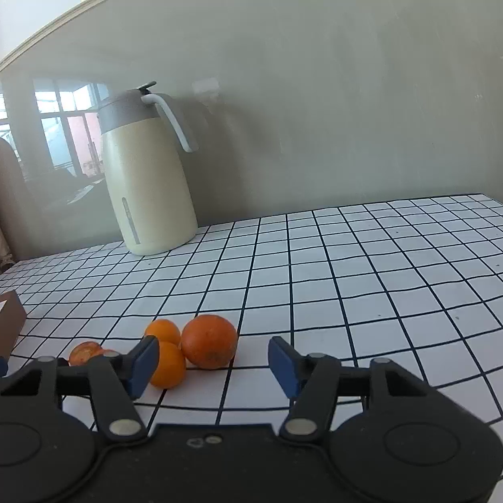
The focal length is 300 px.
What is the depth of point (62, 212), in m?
0.653
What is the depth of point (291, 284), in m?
0.307
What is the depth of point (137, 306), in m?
0.343
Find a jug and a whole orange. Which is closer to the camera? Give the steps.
Jug: at (149, 192), depth ~ 44.1 cm
Whole orange: at (209, 338), depth ~ 20.7 cm
Comparison: 20.7 < 44.1
Answer: whole orange
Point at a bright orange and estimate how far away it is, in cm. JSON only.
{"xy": [162, 327], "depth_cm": 24.7}
